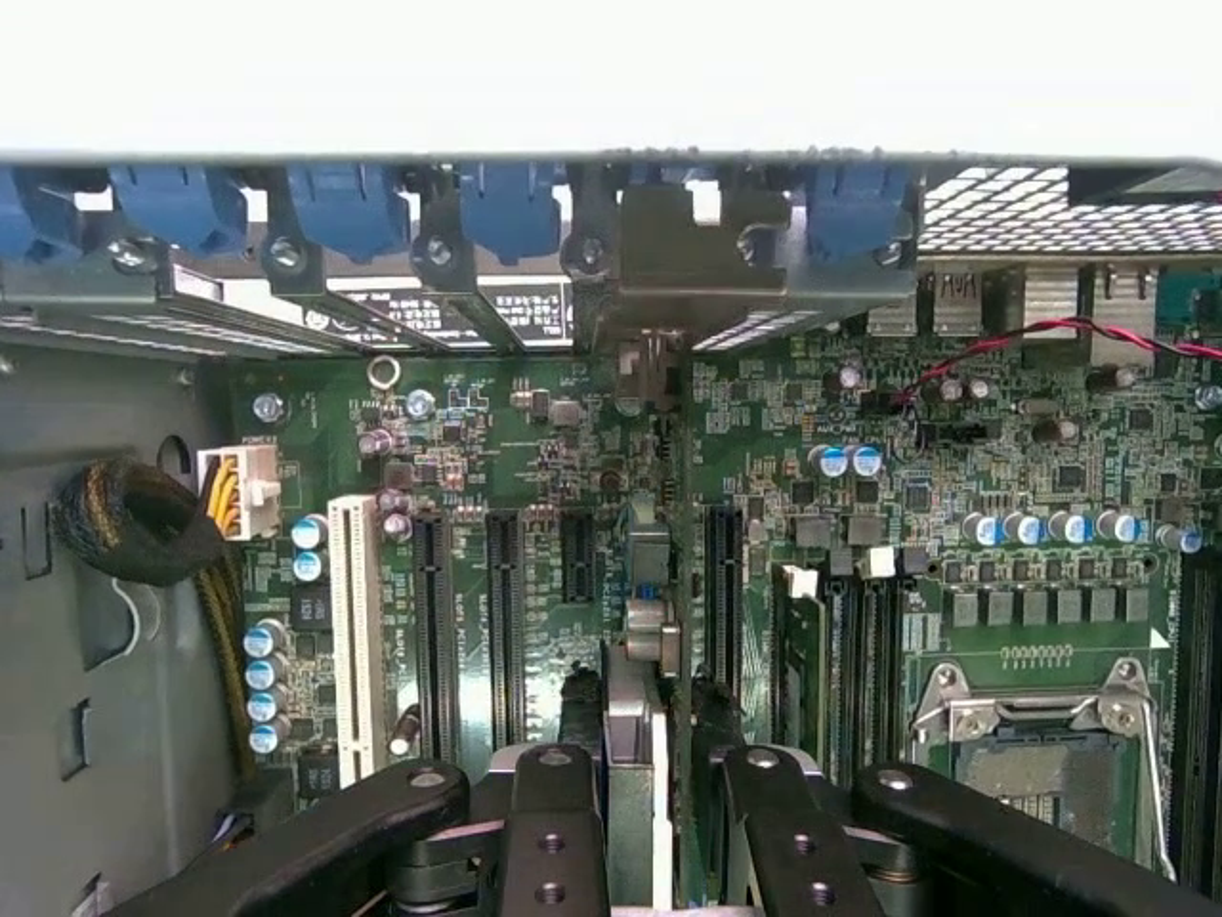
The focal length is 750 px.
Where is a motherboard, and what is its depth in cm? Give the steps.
Pixel: (575, 516)
Edges: (274, 642), (1181, 588)
Apparent span = √((1181 - 274)² + (642 - 588)²) = 909 px
Real span ≈ 26.6 cm
Distance = focal length · real span / apparent span = 750 · 26.6 / 909 = 21.9 cm
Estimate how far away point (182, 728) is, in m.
0.190
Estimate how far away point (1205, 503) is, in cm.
22.1
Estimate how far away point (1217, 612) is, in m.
0.222
